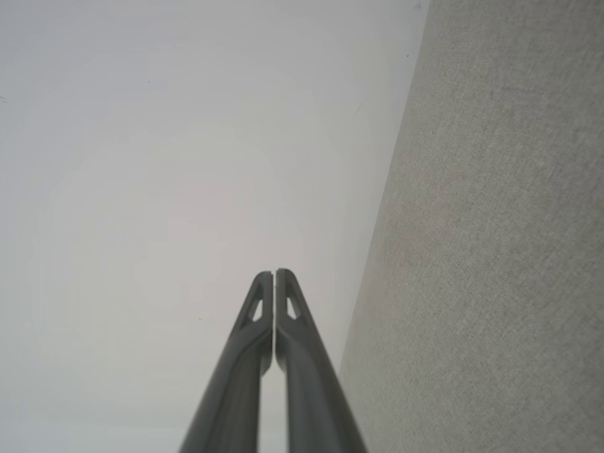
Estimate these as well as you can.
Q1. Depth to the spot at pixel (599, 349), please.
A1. 14.3 centimetres

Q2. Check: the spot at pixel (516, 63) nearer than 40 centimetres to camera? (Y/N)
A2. Y

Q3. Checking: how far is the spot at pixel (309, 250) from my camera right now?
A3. 68.3 centimetres

